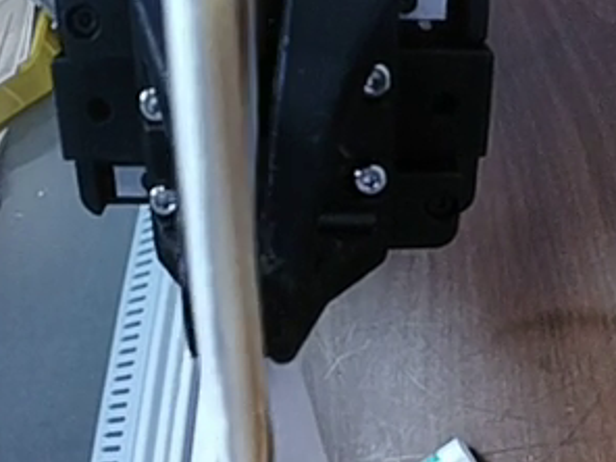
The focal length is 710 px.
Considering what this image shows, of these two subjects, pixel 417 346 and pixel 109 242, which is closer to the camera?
pixel 417 346

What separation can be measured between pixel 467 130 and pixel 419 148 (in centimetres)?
1.2

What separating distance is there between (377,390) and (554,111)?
0.20m

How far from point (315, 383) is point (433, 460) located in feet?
0.33

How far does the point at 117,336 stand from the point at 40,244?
0.581 feet

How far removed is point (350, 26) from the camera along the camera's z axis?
0.12 m

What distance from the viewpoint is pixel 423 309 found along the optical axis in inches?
16.03

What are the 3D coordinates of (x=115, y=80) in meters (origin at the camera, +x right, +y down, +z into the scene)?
(-0.044, -0.034, 0.155)

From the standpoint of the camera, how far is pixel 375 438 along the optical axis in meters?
0.38

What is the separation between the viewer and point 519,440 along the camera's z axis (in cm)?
33.7

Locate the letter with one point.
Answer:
[221,177]

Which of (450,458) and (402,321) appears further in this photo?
(402,321)

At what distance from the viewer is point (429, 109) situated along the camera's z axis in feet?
0.53

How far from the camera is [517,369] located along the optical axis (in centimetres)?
35.7

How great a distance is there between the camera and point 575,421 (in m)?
0.33

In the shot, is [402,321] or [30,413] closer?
[402,321]

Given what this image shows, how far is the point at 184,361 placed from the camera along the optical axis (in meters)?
0.48

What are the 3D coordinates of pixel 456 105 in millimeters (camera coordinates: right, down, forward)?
(35, -29, 162)
